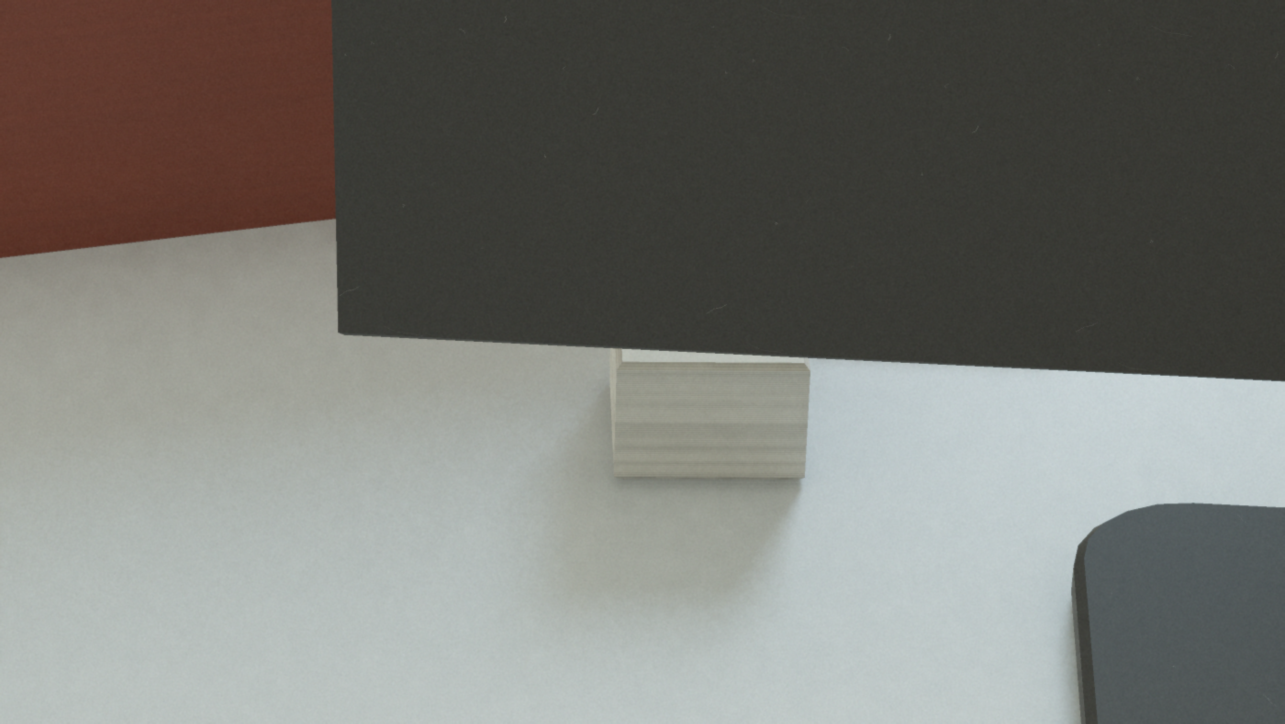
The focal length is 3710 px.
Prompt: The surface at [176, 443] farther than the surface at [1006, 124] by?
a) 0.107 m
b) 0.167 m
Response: b

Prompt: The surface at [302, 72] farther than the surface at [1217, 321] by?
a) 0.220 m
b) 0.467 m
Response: a

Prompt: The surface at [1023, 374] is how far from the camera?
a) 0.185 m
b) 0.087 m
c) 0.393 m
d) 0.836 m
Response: d

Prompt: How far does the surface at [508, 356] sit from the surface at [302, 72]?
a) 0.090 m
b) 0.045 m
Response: a

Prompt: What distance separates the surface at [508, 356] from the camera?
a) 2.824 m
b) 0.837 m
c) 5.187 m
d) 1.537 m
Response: b

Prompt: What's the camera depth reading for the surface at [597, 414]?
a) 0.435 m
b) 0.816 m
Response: b

